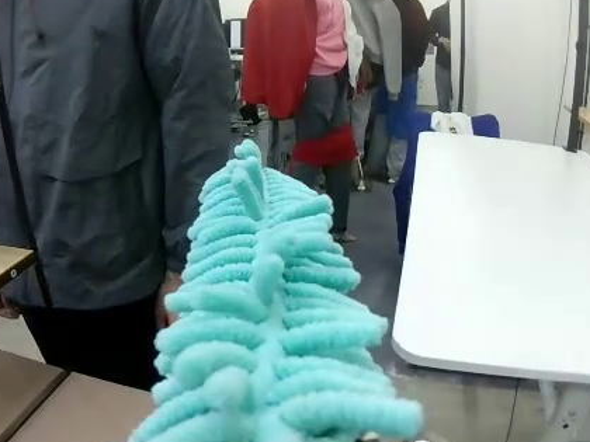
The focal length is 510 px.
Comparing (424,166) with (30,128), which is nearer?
(30,128)

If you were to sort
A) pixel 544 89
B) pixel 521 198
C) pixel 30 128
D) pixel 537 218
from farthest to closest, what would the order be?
pixel 544 89 → pixel 521 198 → pixel 537 218 → pixel 30 128

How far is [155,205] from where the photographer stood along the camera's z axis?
2.329ft

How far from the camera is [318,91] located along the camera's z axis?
2.149 metres

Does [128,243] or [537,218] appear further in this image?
[537,218]

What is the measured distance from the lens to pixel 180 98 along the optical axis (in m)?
0.637

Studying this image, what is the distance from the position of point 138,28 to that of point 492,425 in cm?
154.0

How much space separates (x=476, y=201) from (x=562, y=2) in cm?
267.0

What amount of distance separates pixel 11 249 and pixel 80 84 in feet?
0.796

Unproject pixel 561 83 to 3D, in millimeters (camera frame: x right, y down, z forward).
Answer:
(1810, -943, 3023)

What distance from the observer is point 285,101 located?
206.1 centimetres

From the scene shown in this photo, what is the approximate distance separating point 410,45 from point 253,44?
4.709 feet

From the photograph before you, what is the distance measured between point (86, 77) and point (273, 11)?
1537 millimetres

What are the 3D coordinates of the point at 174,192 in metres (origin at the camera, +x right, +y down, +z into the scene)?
(-0.163, -0.039, 0.677)

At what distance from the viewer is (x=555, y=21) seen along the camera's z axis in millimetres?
2876

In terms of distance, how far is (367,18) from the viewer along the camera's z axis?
2.852 m

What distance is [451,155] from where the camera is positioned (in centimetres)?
133.8

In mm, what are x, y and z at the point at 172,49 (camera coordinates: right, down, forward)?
(-152, -219, 604)

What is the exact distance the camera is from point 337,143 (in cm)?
231.1

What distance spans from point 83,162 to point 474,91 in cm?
318.6

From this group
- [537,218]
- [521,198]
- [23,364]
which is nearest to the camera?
[23,364]

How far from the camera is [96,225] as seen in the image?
0.661 metres

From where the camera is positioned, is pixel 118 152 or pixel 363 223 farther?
pixel 363 223
